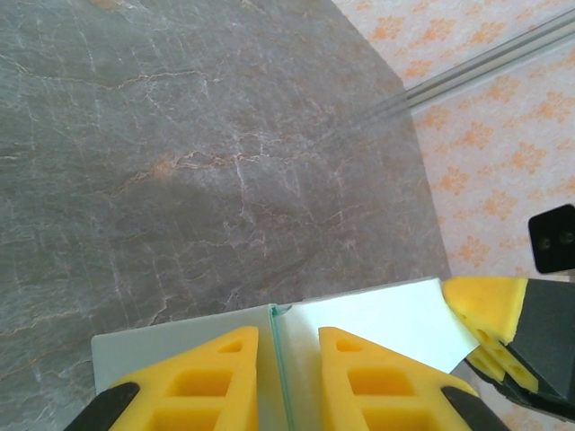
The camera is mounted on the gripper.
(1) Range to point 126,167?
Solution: approx. 0.167 meters
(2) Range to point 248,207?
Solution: approx. 0.227 meters
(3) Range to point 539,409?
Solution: approx. 0.192 meters
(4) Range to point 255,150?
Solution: approx. 0.246 meters
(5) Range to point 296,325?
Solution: approx. 0.095 meters
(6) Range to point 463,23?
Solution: approx. 0.589 meters
